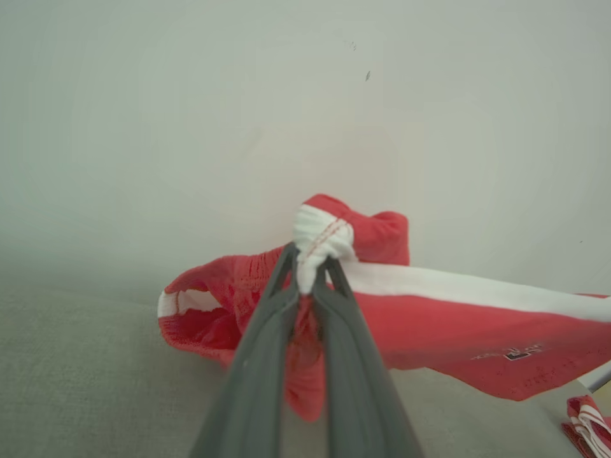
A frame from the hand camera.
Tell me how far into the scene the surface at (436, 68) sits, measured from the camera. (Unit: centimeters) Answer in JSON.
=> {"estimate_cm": 31.2}
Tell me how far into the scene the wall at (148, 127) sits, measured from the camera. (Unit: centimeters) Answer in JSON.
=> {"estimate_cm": 27.3}
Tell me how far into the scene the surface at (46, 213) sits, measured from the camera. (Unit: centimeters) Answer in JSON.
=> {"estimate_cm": 28.9}
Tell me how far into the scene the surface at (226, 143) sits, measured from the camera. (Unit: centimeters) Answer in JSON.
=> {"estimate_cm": 29.8}
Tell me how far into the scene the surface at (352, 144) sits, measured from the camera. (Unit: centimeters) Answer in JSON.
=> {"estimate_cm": 33.3}
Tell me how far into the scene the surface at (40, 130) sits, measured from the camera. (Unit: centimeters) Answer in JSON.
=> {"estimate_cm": 25.2}
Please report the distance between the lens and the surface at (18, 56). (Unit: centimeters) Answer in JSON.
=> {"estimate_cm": 22.2}
